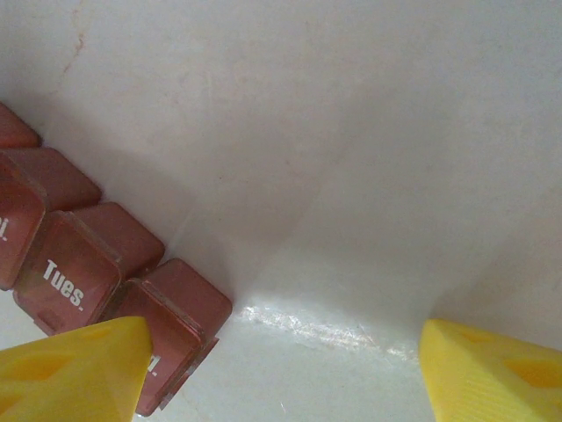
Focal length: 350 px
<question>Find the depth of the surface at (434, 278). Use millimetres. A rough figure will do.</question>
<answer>88</answer>
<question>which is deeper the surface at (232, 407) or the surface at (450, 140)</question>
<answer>surface at (232, 407)</answer>
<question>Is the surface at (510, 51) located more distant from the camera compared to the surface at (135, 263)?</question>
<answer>no</answer>
